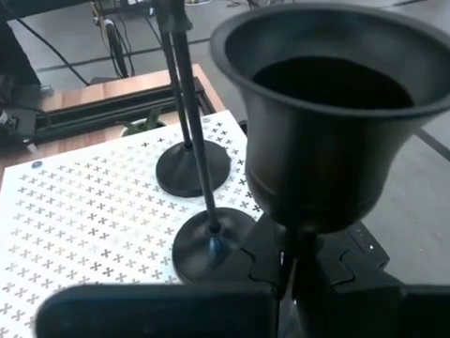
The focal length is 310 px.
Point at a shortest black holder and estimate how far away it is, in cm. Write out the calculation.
Position in the image: (202, 249)
Endpoints: (175, 270), (238, 210)
Size in the image = sqrt((238 - 175)^2 + (270 - 210)^2) = 87 px
Actual size: about 5.9 cm
Distance from the camera = focal length * actual size / size in the image = 310 * 5.9 / 87 = 21.0 cm
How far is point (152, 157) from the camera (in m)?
0.292
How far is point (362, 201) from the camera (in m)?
0.068
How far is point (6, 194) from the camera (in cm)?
26.3
